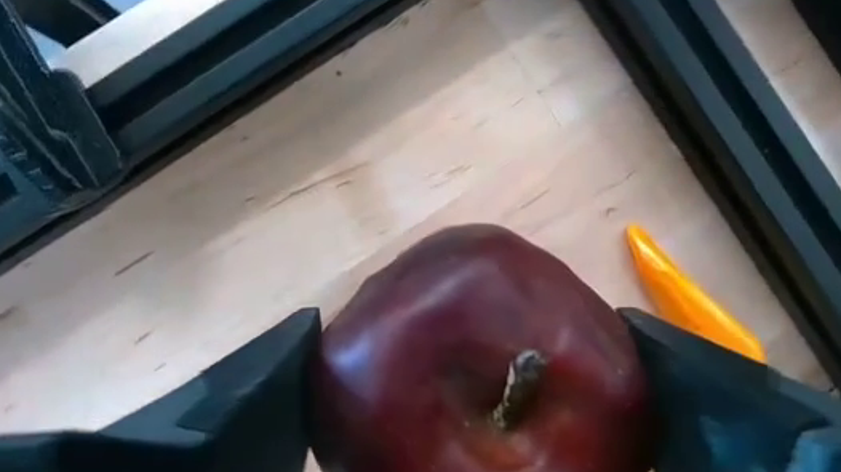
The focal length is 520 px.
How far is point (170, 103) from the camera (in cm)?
13.2
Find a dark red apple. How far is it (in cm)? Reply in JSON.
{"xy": [469, 378], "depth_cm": 8.0}
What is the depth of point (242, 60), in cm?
13.4
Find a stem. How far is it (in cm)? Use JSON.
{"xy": [518, 384], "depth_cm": 7.8}
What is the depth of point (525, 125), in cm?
15.2
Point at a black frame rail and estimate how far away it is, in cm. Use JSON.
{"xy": [712, 98], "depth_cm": 14.0}
